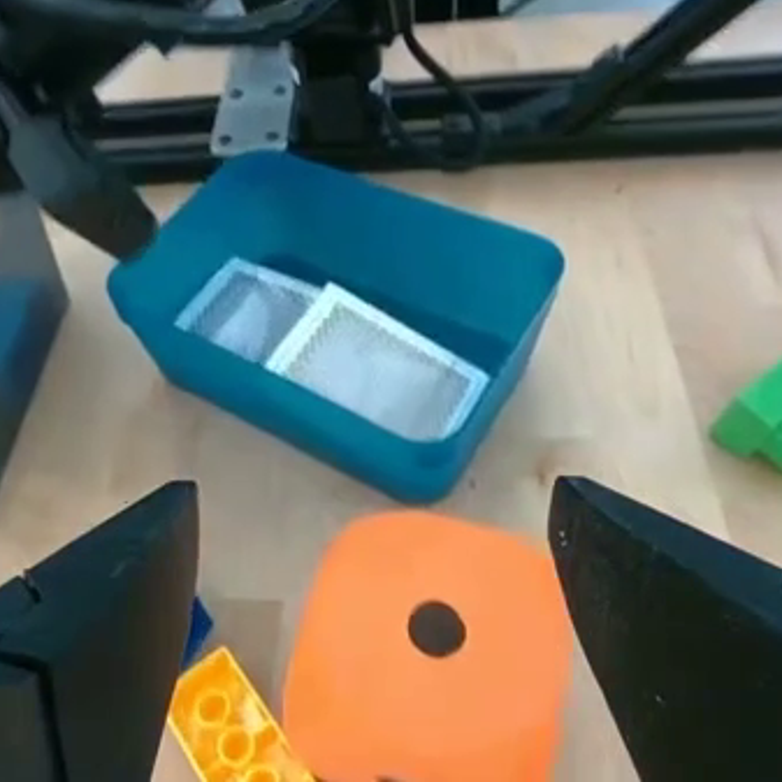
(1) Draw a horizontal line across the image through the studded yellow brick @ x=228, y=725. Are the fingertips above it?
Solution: Yes
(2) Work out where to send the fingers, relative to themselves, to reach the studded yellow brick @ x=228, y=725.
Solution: 3.7 centimetres to the left; 15.7 centimetres down; 11.4 centimetres forward
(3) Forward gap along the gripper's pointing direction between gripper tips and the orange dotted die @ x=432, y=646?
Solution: 8.4 centimetres
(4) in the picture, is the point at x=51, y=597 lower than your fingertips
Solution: Yes
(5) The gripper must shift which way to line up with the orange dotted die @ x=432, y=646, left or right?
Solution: Right
